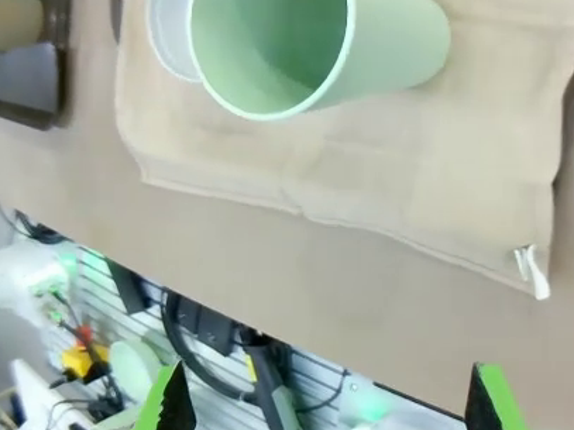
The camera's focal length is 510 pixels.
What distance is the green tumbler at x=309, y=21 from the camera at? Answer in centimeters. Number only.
29.2
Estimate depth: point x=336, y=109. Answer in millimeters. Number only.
371
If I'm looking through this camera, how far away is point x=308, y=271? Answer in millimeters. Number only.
435
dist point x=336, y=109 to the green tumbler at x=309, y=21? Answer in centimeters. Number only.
9.1
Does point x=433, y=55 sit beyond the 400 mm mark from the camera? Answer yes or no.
No
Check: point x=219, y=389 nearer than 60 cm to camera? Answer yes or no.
No
